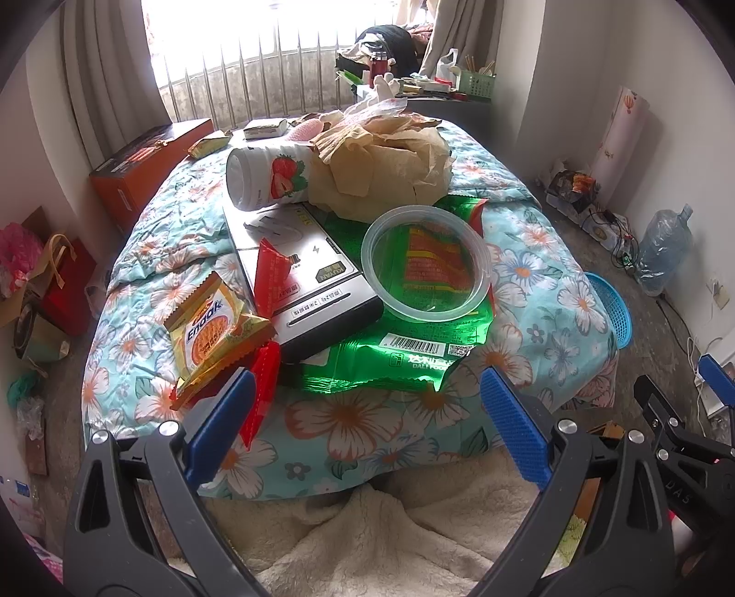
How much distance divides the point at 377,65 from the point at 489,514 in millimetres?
1427

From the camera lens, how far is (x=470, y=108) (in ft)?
3.368

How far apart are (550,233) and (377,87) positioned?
11.23 inches

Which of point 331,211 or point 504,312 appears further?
point 331,211

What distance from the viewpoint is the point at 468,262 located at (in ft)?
0.762

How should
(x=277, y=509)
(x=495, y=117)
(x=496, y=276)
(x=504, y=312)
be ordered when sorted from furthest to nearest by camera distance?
(x=495, y=117)
(x=496, y=276)
(x=504, y=312)
(x=277, y=509)

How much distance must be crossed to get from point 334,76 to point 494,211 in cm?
222.6

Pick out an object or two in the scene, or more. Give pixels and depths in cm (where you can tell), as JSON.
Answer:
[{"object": "white strawberry canister", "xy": [267, 175], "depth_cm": 20.9}, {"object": "yellow biscuit wrapper", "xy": [212, 326], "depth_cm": 18.1}, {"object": "clear plastic tub", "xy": [425, 262]}, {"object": "white-and-black box", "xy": [303, 271], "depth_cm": 20.4}, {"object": "orange box", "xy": [143, 170], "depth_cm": 64.0}, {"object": "green snack bag", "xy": [400, 354], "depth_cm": 16.7}]

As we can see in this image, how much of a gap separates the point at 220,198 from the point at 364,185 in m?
0.199

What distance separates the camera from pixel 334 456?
0.165 m

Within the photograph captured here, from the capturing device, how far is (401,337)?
0.185 m

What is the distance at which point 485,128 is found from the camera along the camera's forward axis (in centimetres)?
115.0

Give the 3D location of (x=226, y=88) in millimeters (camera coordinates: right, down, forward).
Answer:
(-1104, -1575, 1551)

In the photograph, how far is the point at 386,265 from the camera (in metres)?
0.244

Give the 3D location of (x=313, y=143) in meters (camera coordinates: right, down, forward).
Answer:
(-0.054, -0.143, 0.242)

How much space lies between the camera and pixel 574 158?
1252 millimetres

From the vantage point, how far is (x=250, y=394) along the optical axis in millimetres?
100
